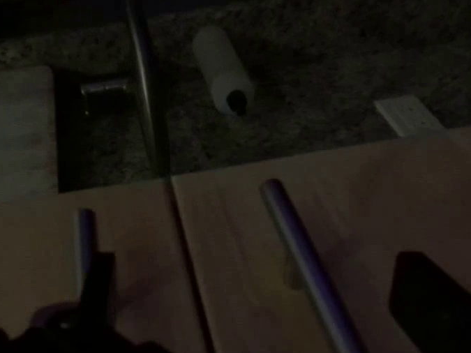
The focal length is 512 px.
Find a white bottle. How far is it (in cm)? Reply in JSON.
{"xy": [222, 69], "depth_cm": 75.6}
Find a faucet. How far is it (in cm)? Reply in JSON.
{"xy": [144, 76], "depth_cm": 53.7}
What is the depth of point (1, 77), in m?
0.834
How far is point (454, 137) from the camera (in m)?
0.295
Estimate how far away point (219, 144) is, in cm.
78.2
